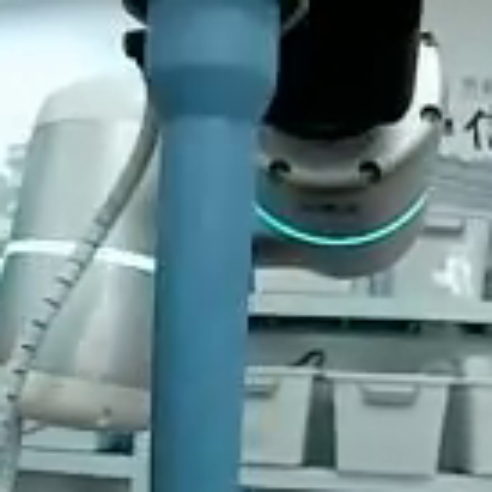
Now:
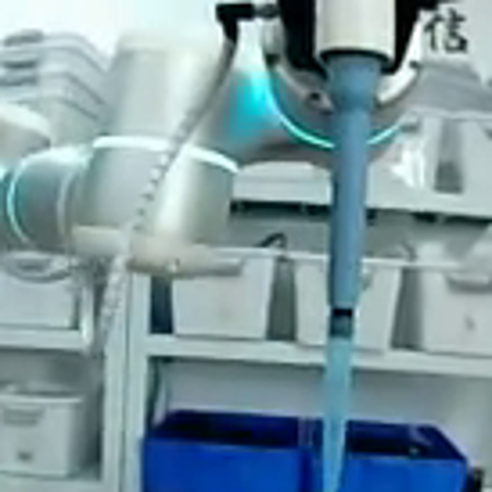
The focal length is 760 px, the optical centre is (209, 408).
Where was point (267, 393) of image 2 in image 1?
out of view
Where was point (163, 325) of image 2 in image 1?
hidden
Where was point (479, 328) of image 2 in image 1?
out of view
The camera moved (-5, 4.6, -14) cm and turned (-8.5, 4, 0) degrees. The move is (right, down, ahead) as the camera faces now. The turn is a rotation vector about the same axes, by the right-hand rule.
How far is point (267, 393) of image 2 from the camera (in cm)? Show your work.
Same point in image 1: out of view, so can't triangulate
Depth by eye ≈ 251.6 cm
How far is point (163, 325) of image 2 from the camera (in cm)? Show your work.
Same point in image 1: hidden, so can't triangulate
Depth by eye ≈ 206.2 cm
